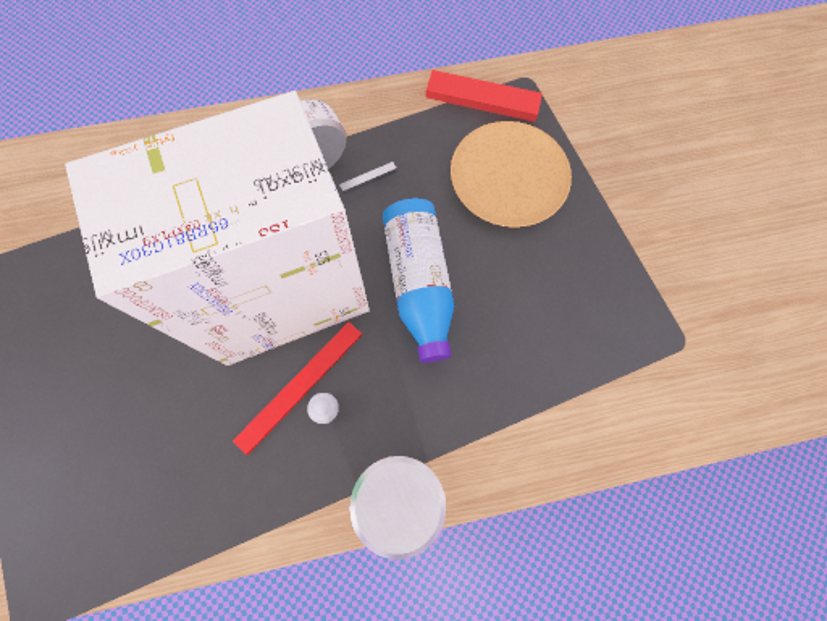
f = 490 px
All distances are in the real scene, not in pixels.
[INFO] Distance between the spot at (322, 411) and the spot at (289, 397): 4 centimeters
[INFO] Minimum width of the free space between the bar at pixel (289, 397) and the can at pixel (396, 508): 10 centimeters
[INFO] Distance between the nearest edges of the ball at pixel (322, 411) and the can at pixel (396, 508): 6 centimeters
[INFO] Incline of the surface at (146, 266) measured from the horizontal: 0 deg
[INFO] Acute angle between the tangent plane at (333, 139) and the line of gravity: 0 deg
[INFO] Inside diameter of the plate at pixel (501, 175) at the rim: 13 centimeters
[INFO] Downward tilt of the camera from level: 73 deg
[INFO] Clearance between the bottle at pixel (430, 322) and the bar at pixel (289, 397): 4 centimeters
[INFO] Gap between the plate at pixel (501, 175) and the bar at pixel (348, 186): 6 centimeters
